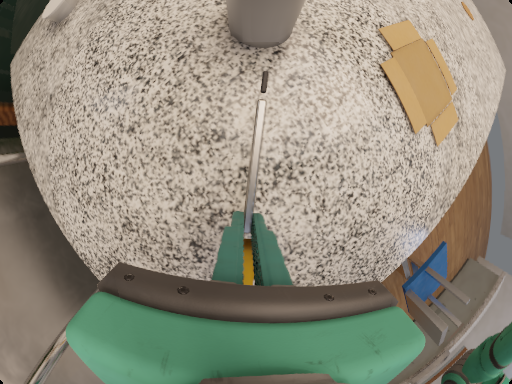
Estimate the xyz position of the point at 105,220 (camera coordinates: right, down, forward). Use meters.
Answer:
(-0.262, 0.050, 0.258)

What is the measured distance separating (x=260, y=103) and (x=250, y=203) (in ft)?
0.327

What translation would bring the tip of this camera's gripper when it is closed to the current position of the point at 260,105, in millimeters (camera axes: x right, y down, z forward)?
(14, -116, -34)

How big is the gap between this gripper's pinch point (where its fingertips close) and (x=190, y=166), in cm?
11.4

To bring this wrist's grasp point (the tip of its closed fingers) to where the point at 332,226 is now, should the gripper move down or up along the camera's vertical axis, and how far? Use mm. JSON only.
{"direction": "down", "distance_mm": 22}

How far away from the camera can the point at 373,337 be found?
43 mm

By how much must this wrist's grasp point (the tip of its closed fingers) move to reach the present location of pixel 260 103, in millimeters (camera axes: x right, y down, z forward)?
(14, -118, -34)

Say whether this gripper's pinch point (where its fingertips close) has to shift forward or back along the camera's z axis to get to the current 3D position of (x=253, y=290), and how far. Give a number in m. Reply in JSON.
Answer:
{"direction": "back", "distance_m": 0.136}

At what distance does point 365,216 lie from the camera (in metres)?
0.283

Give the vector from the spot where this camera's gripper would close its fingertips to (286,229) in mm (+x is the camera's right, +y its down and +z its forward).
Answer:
(55, 23, 72)

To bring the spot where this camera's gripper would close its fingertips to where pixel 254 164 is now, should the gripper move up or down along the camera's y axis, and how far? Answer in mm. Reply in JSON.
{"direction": "up", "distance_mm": 60}

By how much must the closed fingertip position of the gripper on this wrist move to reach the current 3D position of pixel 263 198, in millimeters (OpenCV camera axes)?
(20, -24, 60)

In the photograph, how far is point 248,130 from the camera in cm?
24.4

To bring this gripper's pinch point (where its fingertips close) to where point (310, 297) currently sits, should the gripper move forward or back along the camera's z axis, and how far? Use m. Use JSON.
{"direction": "back", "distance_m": 0.138}

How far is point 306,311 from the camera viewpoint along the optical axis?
0.194ft

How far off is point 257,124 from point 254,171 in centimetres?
4.6

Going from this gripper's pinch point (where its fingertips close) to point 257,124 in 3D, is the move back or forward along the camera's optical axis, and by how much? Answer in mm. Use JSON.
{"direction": "back", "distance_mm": 30}

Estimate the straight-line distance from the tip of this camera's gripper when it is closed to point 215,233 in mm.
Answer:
88

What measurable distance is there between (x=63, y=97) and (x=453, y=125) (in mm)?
828

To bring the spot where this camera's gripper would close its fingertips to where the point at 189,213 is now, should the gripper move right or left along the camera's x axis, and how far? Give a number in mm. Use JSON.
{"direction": "left", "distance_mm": 87}
